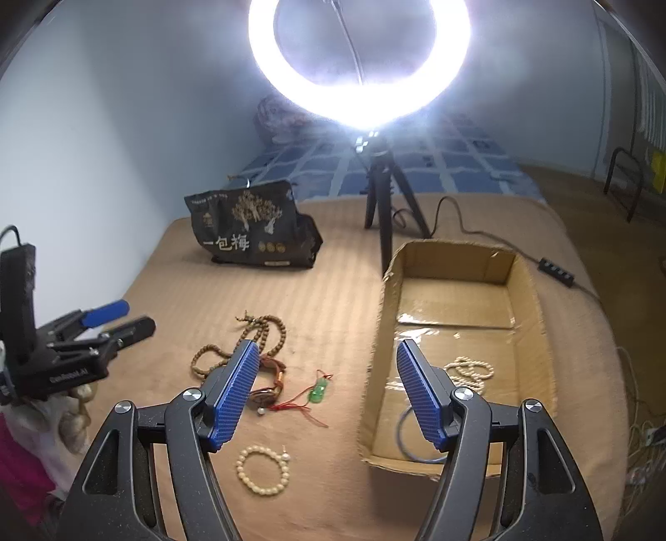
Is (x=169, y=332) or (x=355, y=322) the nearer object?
(x=355, y=322)

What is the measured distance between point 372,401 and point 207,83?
105.6 centimetres

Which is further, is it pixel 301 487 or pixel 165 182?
pixel 165 182

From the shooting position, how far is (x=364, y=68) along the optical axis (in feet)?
0.707

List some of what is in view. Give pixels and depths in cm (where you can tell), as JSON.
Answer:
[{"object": "open brown cardboard box", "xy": [537, 316], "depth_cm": 20.2}, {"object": "cream bead strand", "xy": [470, 371]}, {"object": "cream bead bracelet", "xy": [262, 470]}, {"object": "grey metal bangle", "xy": [402, 433]}, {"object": "tan striped bedcover", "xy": [333, 291], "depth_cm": 37.0}]

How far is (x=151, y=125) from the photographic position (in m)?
0.506

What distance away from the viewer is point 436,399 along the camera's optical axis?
0.072 meters

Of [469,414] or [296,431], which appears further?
[296,431]

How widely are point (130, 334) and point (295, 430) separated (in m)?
0.191

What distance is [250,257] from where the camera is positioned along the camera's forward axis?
0.432 metres

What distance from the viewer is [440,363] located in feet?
0.825

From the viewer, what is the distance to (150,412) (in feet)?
0.213

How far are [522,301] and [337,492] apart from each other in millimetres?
293

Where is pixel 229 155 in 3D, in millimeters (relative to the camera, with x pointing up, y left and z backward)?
(473, 380, -867)

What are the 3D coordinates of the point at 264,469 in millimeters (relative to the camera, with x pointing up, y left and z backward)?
(-206, 68, -211)

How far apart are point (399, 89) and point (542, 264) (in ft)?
1.071

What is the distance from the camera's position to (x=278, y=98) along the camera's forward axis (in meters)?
0.872

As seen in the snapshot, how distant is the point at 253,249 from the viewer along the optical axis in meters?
0.420
